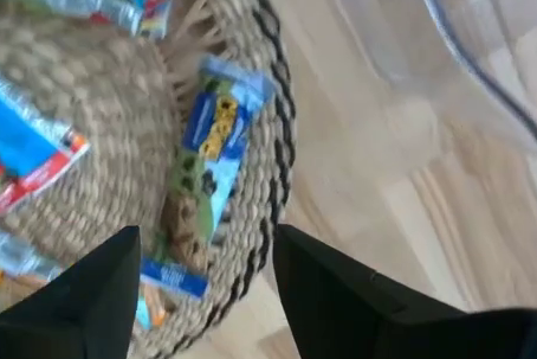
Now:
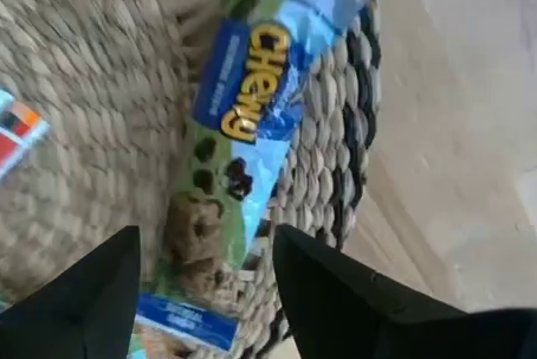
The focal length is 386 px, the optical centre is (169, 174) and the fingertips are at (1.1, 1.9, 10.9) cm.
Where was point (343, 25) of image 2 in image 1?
[269, 97]
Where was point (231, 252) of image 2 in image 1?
[204, 230]
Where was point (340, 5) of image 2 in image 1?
[265, 87]
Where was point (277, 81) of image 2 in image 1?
[231, 125]
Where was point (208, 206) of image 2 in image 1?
[190, 199]
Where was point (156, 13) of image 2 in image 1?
[161, 82]
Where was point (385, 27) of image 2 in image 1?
[297, 95]
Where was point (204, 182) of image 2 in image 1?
[188, 184]
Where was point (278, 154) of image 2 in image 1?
[233, 167]
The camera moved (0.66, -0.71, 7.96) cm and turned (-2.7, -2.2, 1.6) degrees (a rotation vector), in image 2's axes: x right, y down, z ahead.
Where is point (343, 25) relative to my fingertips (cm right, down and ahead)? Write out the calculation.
In image 1: (269, 97)
Lens distortion: small
Without the rotation = (269, 97) rotated by (2.7, 2.2, -1.6) degrees = (284, 74)
Disparity in x = 284 − 343 = -59 px
Pixels from centre = 284 − 169 = 115 px
Depth = (focal length × move right − pixels from centre × move ahead) ÷ disparity = (386 × 0.66 − 115 × 7.96) ÷ (-59) = (254.76 − 915.4) ÷ (-59) = -660.64 ÷ (-59) = 11.2 cm
Right of the camera = (x − centre x) × depth ÷ focal length = (343 − 169) × 11.2 ÷ 386 = 5.0 cm
Down from the camera = (y − centre y) × depth ÷ focal length = (25 − 174) × 11.2 ÷ 386 = -4.3 cm
From the fingertips = (right, down, depth) − fingertips = (5.0, -4.3, 11.2) − (1.1, 1.9, 10.9) = (3.9, -6.2, 0.3) cm
Between the fingers? no
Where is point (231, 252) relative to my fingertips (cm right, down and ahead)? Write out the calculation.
In image 1: (204, 230)
Lens distortion: small
Without the rotation = (204, 230) rotated by (2.7, 2.2, -1.6) degrees = (220, 211)
Disparity in y = 211 − 252 = -41 px
Pixels from centre = 211 − 174 = 37 px
Depth = (focal length × move down − pixels from centre × move ahead) ÷ disparity = (386 × (-0.71) − 37 × 7.96) ÷ (-41) = (-274.06 − 294.52) ÷ (-41) = -568.58 ÷ (-41) = 13.9 cm
Right of the camera = (x − centre x) × depth ÷ focal length = (231 − 169) × 13.9 ÷ 386 = 2.2 cm
Down from the camera = (y − centre y) × depth ÷ focal length = (252 − 174) × 13.9 ÷ 386 = 2.8 cm
From the fingertips = (right, down, depth) − fingertips = (2.2, 2.8, 13.9) − (1.1, 1.9, 10.9) = (1.1, 0.9, 3.0) cm
Between the fingers? no
